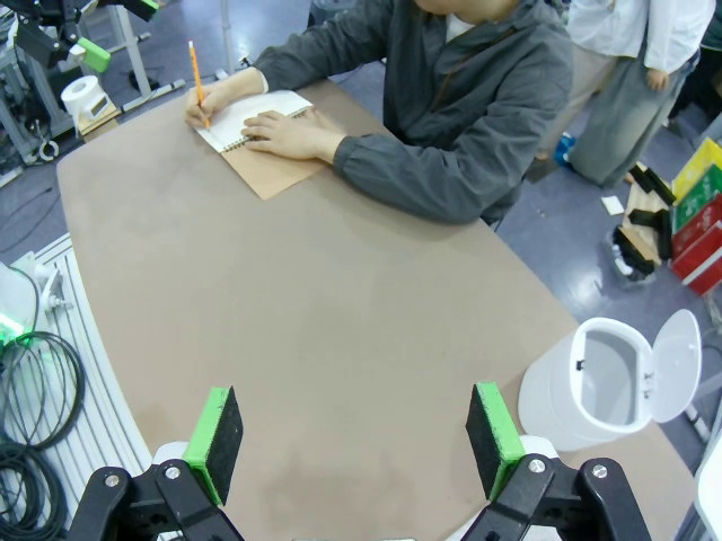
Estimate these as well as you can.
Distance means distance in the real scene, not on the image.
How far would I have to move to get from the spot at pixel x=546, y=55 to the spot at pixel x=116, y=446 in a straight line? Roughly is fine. approx. 92 centimetres
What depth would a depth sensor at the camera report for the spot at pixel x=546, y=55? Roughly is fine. approx. 51 centimetres
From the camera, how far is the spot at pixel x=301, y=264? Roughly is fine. approx. 58 centimetres
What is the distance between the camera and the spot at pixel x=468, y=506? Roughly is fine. approx. 43 centimetres
